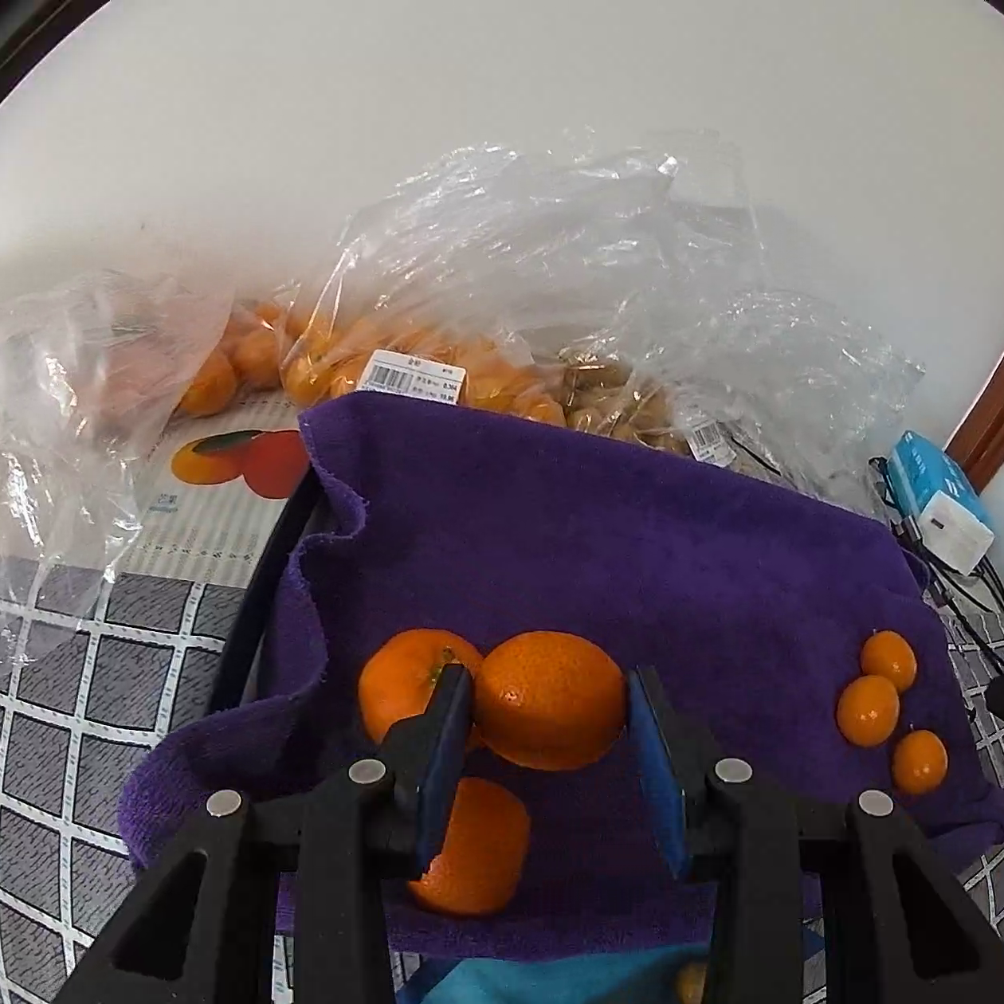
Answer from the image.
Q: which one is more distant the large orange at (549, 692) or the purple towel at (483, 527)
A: purple towel
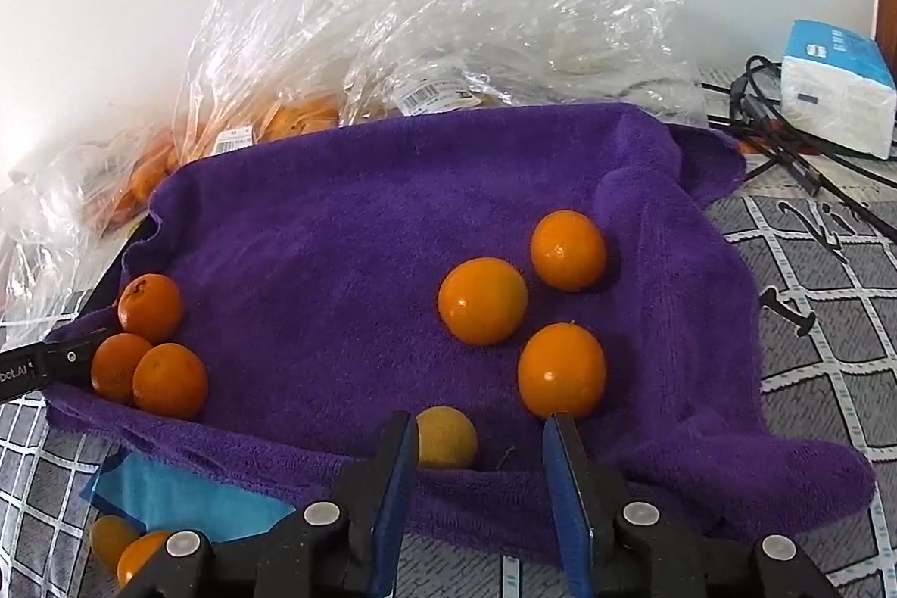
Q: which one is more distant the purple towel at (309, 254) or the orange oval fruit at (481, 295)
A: purple towel
